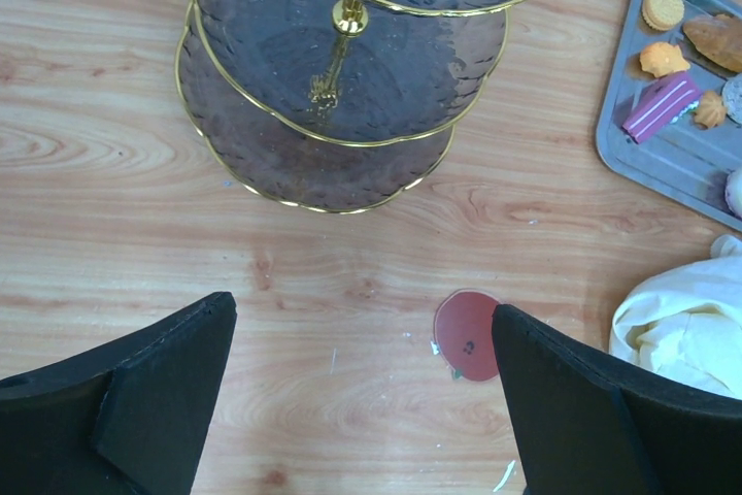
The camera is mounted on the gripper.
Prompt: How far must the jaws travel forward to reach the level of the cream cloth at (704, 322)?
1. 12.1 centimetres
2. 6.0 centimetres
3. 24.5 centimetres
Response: 1

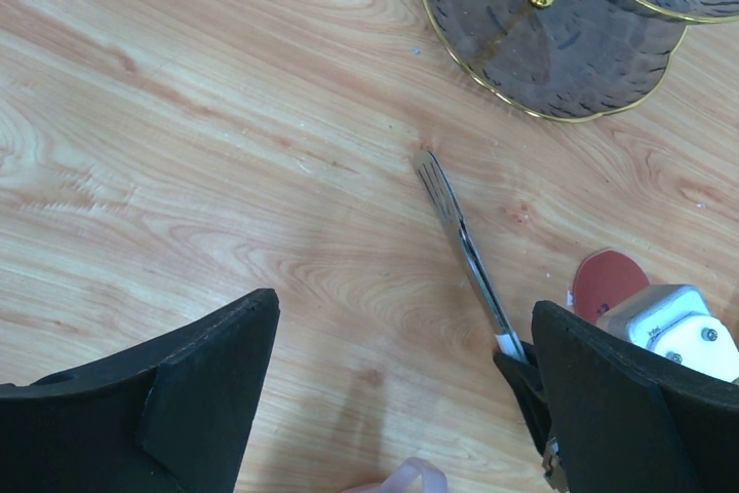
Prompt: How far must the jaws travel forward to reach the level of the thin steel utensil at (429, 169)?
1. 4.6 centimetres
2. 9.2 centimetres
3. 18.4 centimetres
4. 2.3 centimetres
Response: 3

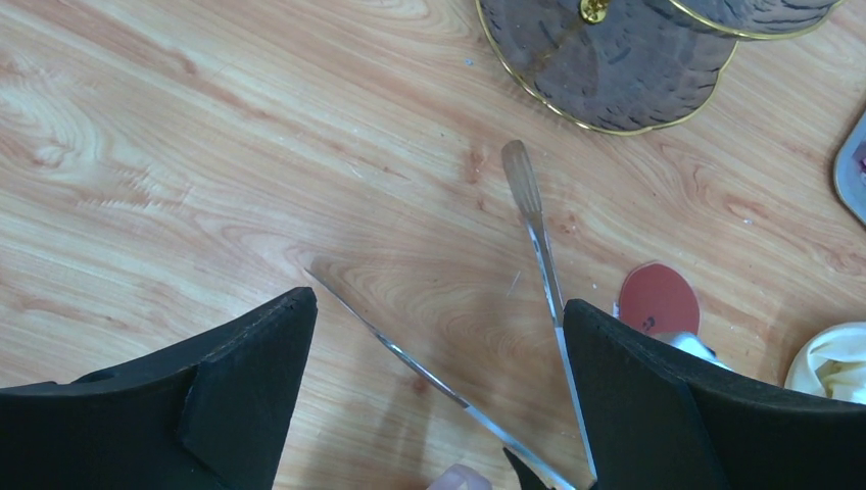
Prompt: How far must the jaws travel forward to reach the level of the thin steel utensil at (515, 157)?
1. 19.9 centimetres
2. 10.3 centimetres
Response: 1

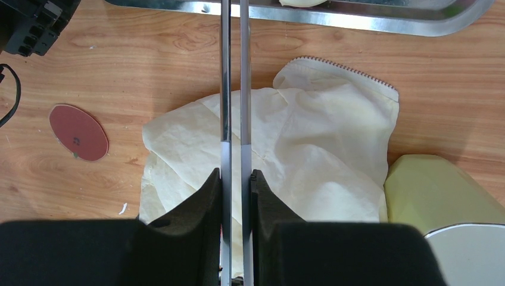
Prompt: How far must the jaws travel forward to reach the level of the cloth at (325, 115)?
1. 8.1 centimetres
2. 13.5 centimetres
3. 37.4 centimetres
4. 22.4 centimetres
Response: 1

